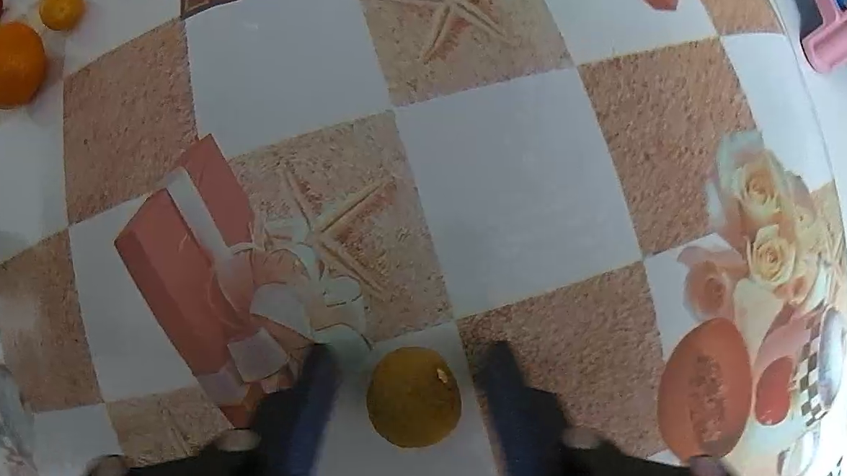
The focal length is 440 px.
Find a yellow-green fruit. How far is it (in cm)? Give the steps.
Position in the image: (414, 407)
Endpoints: (366, 406), (458, 388)
Size in the image = √((458 - 366)² + (406 - 388)²) = 94 px
Physical size ≈ 2.4 cm
Depth = focal length · physical size / size in the image = 440 · 2.4 / 94 = 11.2 cm
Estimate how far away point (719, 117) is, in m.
0.122
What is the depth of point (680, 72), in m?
0.125
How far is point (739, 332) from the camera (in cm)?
11.8
